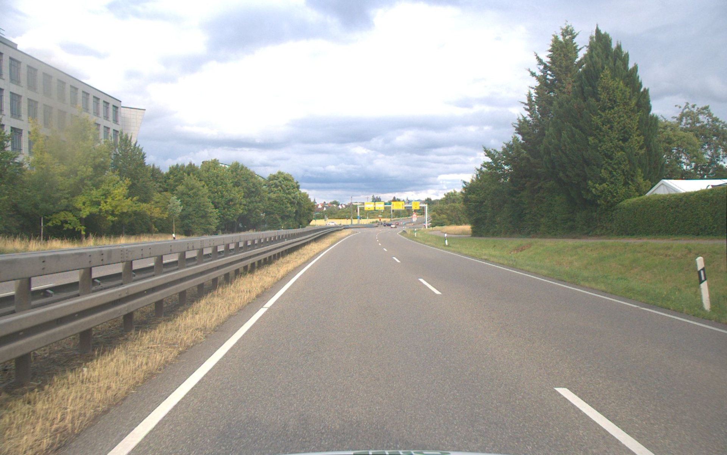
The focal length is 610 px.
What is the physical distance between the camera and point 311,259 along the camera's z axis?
26.6 metres

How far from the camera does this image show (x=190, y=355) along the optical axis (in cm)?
714

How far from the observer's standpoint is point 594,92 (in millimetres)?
38416

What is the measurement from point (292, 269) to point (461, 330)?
11.6 meters

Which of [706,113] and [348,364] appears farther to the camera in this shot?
[706,113]

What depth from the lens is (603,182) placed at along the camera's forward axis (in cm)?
3664

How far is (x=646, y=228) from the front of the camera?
32.8m

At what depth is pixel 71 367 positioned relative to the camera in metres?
6.23

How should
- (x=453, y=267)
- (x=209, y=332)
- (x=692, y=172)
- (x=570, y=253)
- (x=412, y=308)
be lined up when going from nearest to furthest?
(x=209, y=332) < (x=412, y=308) < (x=453, y=267) < (x=570, y=253) < (x=692, y=172)

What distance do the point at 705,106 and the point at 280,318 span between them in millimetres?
44494

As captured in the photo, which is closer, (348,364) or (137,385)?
(137,385)

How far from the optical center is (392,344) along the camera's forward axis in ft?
26.1

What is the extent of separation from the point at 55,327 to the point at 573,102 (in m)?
36.5

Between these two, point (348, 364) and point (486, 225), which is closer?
point (348, 364)

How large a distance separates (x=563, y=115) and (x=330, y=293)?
96.4 feet

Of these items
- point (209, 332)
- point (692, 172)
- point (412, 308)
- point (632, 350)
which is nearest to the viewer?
point (632, 350)

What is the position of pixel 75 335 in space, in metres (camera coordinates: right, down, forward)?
(-2.71, 0.98, 5.62)

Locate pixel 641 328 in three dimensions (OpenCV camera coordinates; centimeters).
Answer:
(412, 151, 927)

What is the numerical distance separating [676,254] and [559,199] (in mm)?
23139

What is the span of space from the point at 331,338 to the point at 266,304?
3630 millimetres

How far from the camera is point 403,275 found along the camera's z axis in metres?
18.9

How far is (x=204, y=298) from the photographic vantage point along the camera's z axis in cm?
1199

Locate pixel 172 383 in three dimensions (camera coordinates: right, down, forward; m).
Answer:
(-1.89, 1.45, 5.85)
